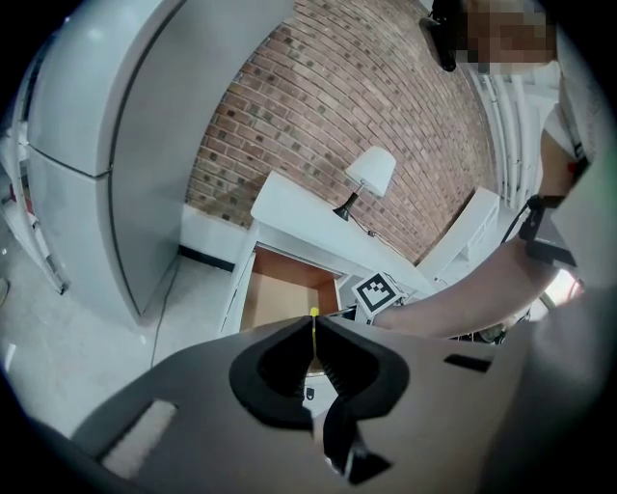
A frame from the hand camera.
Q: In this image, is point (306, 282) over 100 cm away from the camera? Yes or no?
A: No
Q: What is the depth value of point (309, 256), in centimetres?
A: 38.8 cm
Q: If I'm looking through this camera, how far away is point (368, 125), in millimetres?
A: 668 mm
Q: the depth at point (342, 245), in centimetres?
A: 37.7 cm
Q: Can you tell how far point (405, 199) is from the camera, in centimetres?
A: 100.1 cm
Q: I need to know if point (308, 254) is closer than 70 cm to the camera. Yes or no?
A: Yes
